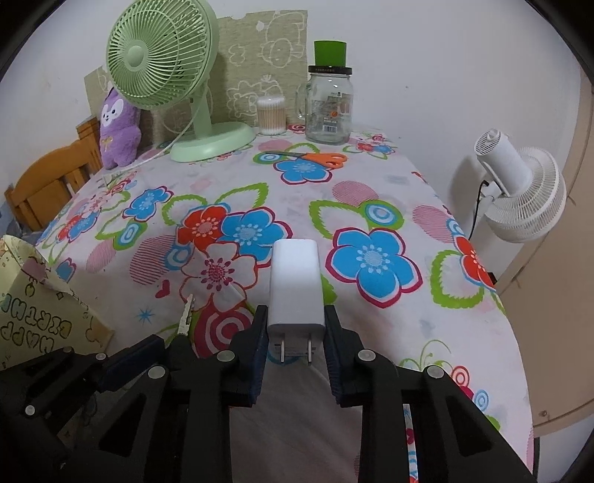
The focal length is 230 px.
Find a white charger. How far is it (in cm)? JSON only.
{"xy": [296, 307], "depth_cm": 10.6}
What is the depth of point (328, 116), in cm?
32.1
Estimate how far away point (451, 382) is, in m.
0.06
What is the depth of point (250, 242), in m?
0.20
